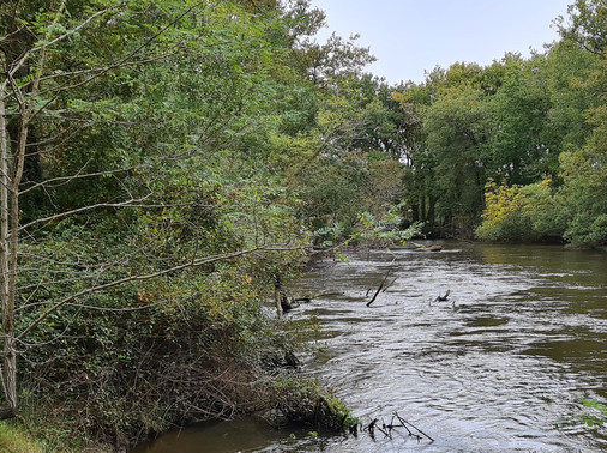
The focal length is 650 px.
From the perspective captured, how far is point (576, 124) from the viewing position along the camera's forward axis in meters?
47.1

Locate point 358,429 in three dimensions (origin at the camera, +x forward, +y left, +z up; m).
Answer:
(8.94, -0.78, -2.89)

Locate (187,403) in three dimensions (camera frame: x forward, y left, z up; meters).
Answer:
(9.07, 1.61, -2.51)

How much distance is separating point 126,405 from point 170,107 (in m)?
3.94

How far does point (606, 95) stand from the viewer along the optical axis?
122ft

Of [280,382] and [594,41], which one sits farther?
[594,41]

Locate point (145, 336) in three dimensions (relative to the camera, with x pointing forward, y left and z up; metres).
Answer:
(9.01, 2.15, -1.54)

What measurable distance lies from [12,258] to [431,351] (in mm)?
9624

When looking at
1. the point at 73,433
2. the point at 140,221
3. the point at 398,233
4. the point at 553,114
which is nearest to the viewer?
the point at 398,233

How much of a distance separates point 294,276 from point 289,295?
6.29 metres

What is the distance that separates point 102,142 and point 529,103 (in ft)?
164

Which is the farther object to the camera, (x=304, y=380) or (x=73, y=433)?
(x=304, y=380)

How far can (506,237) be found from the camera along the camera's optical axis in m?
48.1

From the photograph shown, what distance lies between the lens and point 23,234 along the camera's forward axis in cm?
872

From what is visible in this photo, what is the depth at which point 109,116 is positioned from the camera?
6624mm

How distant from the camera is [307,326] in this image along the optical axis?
15.8 m

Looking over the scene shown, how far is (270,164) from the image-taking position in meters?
14.7

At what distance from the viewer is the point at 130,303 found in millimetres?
8709

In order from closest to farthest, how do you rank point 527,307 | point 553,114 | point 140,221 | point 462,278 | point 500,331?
point 140,221 → point 500,331 → point 527,307 → point 462,278 → point 553,114

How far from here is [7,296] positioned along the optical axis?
5.91 metres

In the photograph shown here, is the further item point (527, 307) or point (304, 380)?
point (527, 307)

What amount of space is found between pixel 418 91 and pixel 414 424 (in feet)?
200

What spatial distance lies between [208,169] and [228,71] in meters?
5.99
